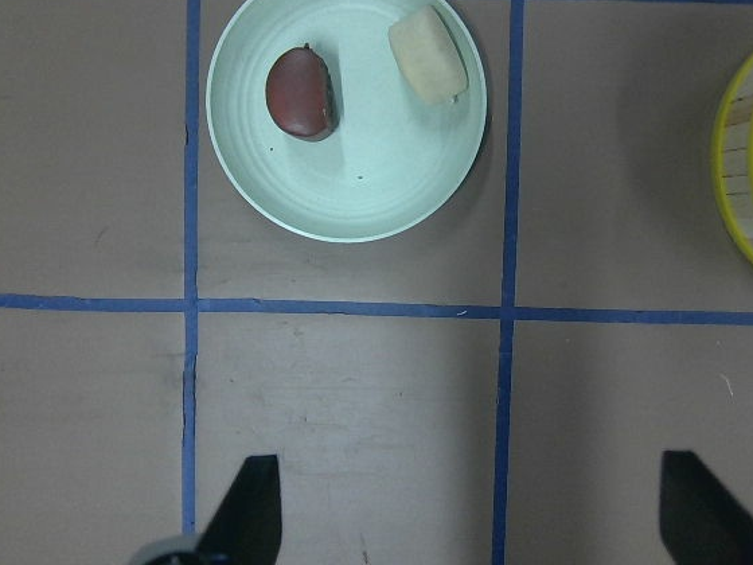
Question: Seen from the camera, which direction should I sweep my arm to get from the brown bun near (x=301, y=93) over to the cream bun near (x=429, y=54): left or right?
Answer: Right.

Question: To push the brown bun near (x=301, y=93) toward the cream bun near (x=429, y=54), which side of the brown bun near (x=301, y=93) does my hand go on, left or right, from the camera's view?
Answer: Left.

